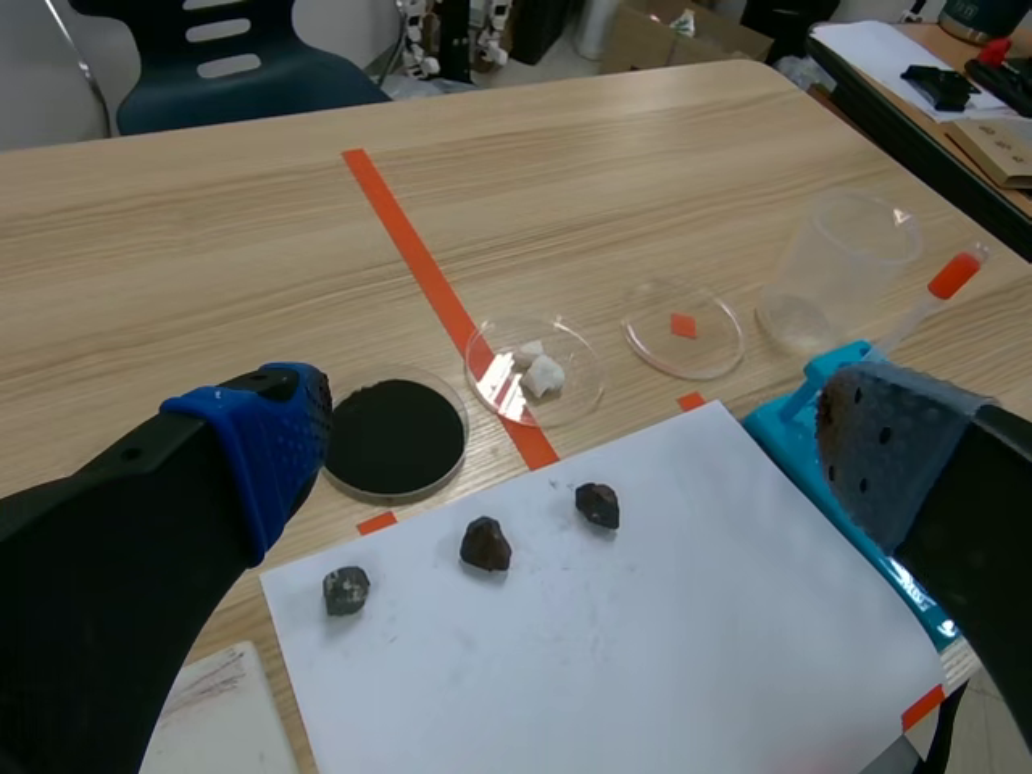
* **shallower of the desk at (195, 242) and the stones:** the stones
